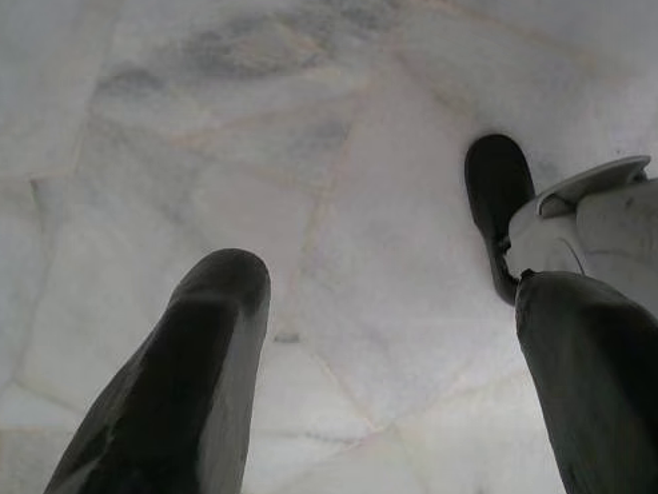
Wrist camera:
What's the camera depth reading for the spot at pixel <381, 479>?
65.8cm
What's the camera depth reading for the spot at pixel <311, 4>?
57.2cm
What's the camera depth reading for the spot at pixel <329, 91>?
58.7cm
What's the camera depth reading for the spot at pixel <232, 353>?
7.1cm
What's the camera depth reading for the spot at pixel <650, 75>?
54.5cm
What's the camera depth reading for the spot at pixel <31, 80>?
62.1cm
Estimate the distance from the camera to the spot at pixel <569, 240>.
29.8cm
